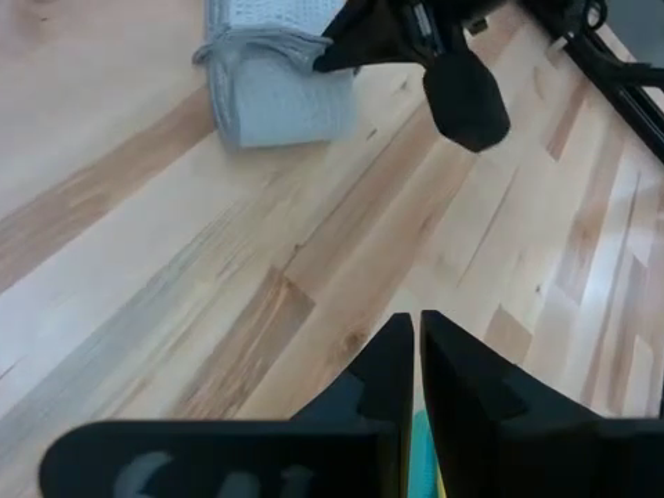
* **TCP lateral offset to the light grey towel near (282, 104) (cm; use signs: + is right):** -7.3
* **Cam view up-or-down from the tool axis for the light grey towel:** up
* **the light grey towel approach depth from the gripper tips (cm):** 23.4
